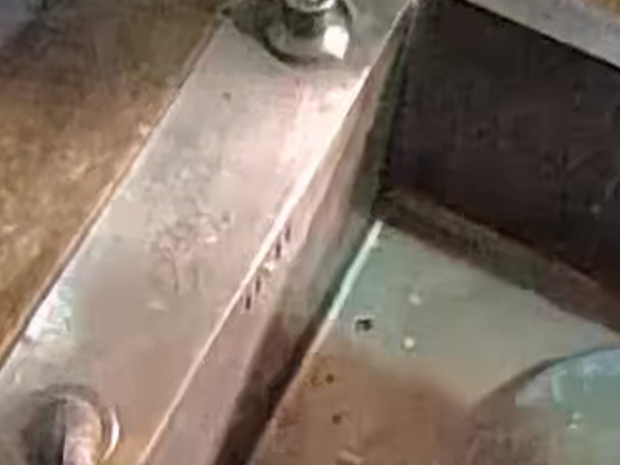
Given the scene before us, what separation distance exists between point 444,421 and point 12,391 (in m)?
0.300

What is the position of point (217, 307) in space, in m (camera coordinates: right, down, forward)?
(-0.041, 0.033, 0.571)

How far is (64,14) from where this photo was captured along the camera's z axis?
2.055 feet

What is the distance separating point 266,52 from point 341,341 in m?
0.223

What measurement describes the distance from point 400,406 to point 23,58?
303 millimetres

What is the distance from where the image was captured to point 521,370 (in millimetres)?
772

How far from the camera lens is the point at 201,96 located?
24.11 inches

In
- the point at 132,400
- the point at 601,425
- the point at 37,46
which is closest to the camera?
the point at 132,400

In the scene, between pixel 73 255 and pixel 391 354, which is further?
pixel 391 354

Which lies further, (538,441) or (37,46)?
(538,441)

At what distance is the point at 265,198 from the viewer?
59.2cm

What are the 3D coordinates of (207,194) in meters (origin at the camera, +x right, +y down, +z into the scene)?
(-0.047, -0.017, 0.593)

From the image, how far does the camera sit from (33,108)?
0.607m

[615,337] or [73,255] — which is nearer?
[73,255]

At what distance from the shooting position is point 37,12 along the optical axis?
2.062 ft

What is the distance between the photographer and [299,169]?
59.9 cm

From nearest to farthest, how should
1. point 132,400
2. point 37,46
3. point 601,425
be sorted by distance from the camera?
point 132,400, point 37,46, point 601,425

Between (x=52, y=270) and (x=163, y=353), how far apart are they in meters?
0.063

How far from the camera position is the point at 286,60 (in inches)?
24.48

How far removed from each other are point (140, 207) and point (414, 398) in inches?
9.89

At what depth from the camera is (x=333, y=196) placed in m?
0.668

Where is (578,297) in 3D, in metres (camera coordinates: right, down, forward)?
(0.163, 0.040, 0.783)

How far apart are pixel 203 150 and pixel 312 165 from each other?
0.051m
